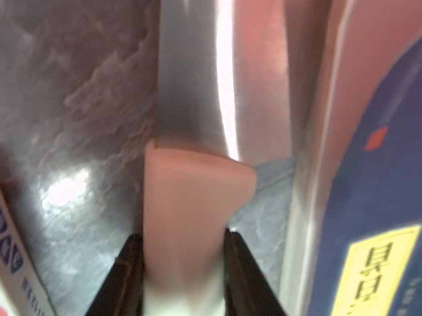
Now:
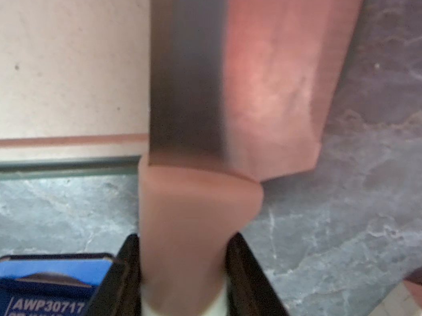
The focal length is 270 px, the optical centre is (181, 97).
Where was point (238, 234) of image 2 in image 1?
on the gripper
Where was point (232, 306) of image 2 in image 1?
on the gripper
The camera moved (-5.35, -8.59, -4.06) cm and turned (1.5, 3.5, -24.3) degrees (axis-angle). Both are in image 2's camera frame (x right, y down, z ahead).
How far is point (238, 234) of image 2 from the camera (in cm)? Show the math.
Same point in image 1: it moves with the camera, so can't triangulate
Depth by eye ≈ 8.8 cm
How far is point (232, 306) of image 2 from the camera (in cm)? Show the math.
Same point in image 1: it moves with the camera, so can't triangulate
Depth by eye ≈ 7.8 cm
